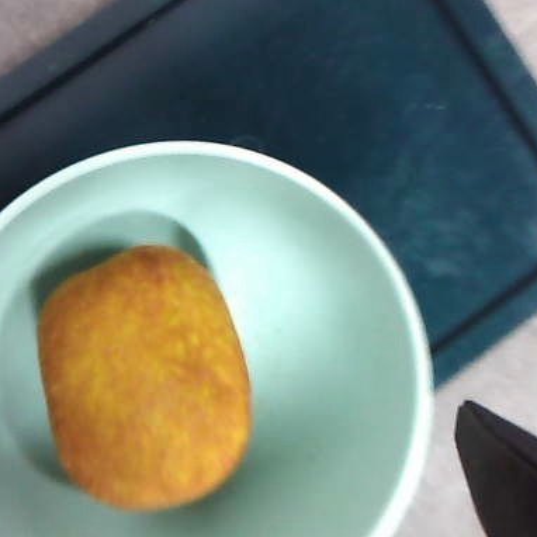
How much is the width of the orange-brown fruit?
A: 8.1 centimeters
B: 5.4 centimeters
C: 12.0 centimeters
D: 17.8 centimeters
B: 5.4 centimeters
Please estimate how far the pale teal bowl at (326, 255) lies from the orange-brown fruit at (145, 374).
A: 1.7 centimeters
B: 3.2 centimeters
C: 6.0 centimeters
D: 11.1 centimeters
C: 6.0 centimeters
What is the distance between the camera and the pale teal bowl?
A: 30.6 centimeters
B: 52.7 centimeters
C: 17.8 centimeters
C: 17.8 centimeters
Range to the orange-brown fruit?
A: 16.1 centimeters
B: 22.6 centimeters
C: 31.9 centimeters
A: 16.1 centimeters
